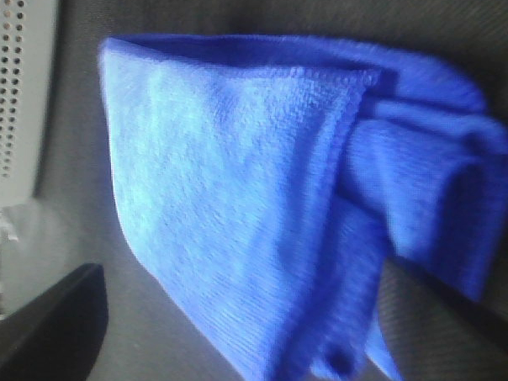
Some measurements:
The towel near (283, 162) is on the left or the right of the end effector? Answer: Right
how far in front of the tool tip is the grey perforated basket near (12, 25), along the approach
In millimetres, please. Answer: 279 mm
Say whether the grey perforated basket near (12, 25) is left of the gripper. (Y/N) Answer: Y
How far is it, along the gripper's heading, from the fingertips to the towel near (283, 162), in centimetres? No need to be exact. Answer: 3 cm
